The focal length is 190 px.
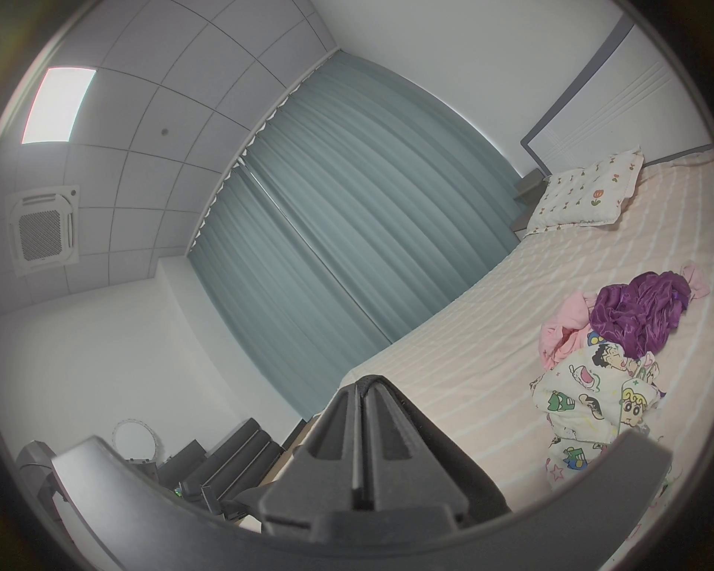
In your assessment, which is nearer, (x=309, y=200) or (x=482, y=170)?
(x=482, y=170)

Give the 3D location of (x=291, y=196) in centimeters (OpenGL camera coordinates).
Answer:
(-60.3, 82.8, -164.8)

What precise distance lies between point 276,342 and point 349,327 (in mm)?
912

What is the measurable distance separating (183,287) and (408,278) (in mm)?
2736

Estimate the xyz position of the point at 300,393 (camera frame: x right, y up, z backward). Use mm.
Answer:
(-675, -1291, -2086)

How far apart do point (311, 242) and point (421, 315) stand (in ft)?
3.679

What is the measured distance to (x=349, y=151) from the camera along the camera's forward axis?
1433 mm

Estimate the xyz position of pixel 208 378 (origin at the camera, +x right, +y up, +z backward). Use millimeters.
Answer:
(-1798, -1125, -1842)

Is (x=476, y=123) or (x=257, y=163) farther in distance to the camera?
(x=257, y=163)

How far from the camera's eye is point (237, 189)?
182.8 cm

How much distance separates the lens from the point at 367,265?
61.54 inches

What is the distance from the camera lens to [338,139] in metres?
1.437

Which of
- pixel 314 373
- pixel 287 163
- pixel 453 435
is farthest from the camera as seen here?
pixel 314 373

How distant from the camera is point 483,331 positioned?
606mm

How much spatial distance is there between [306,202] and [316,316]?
3.449ft

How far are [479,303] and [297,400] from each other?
2287 mm

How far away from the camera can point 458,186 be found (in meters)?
1.261

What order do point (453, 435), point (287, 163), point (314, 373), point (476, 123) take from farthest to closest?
point (314, 373) → point (287, 163) → point (476, 123) → point (453, 435)

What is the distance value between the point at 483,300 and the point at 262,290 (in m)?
1.960

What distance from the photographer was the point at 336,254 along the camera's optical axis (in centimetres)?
162.2

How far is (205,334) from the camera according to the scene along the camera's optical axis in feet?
6.333

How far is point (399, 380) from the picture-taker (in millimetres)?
770

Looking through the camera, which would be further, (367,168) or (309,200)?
(309,200)
